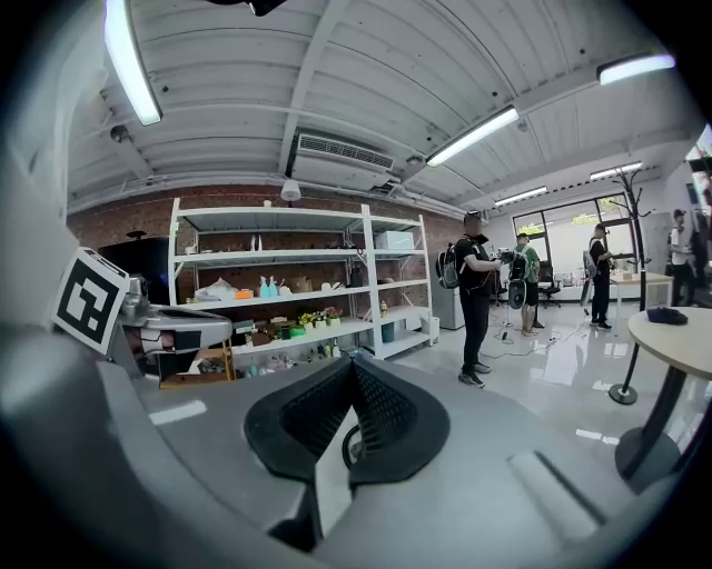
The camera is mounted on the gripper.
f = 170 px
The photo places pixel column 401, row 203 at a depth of 3.07 m.
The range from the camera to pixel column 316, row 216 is 1.73 m.
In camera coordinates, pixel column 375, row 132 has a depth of 1.44 m.
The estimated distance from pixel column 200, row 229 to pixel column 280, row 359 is 1.80 m.
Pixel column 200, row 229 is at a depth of 1.52 m.
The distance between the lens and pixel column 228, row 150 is 1.51 m.
